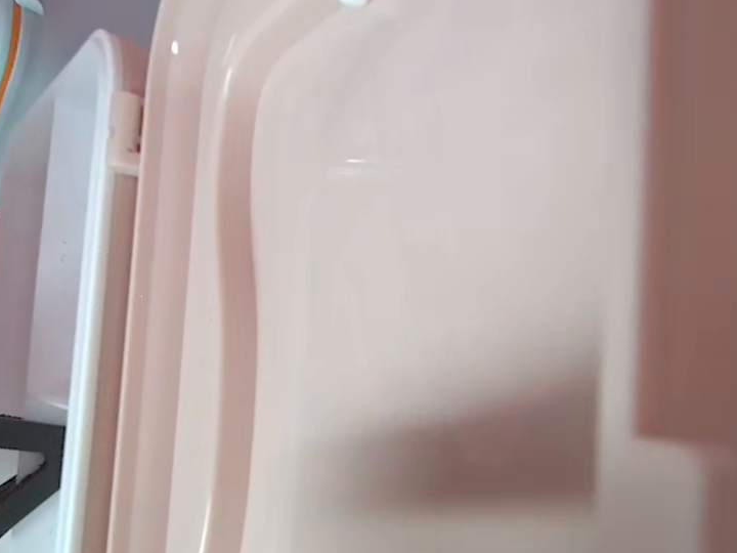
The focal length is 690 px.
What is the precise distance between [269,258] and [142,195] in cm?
3.5

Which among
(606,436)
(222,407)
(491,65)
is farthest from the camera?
(222,407)

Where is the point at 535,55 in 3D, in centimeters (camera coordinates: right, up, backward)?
(2.0, 2.4, -8.8)

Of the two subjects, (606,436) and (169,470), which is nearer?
(606,436)

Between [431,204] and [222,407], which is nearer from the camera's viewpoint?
[431,204]

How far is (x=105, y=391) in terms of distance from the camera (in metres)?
0.170

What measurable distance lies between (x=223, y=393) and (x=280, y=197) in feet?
0.133

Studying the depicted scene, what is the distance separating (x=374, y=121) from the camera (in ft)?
0.371

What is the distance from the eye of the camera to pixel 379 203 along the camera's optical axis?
11.2 cm

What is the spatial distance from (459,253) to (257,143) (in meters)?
0.068

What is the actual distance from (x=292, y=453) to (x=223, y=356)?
0.026 m

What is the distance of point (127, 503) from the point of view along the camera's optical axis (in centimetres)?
15.3

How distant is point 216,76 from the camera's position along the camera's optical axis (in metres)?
0.150

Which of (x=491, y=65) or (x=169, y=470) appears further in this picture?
(x=169, y=470)

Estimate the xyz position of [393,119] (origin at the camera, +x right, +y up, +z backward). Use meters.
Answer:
(0.003, 0.022, -0.108)

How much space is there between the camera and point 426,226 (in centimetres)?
10.1

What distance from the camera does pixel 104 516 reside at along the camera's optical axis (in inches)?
6.54

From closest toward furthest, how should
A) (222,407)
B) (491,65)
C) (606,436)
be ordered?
(606,436)
(491,65)
(222,407)

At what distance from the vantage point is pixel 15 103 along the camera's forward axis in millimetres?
391

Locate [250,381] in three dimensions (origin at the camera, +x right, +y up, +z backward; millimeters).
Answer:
(-26, -21, -145)

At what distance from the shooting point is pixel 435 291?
0.326 feet

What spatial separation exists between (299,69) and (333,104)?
0.015 metres
